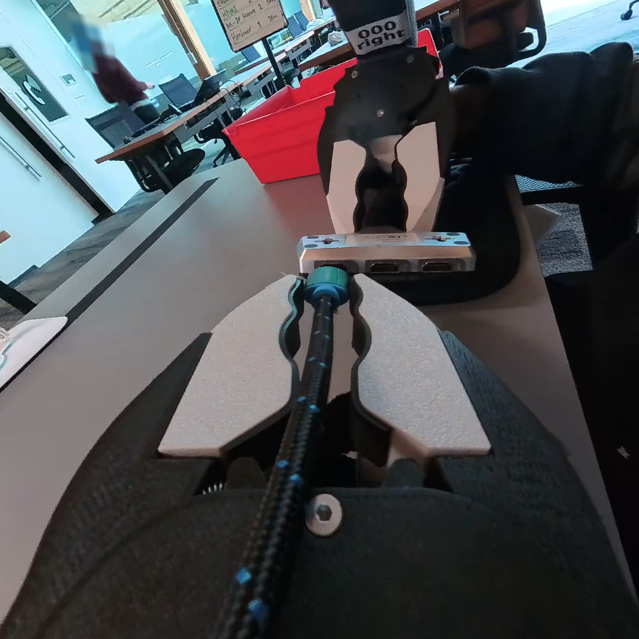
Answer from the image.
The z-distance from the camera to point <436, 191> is 19.0 cm.
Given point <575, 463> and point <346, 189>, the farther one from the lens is point <346, 189>.
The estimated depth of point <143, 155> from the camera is 224.8 cm.
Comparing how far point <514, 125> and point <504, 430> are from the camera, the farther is point <514, 125>.
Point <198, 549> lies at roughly 4.8 cm from the camera.
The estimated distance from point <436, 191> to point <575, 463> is 15.8 cm.
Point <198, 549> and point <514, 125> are 34.5 cm apart.
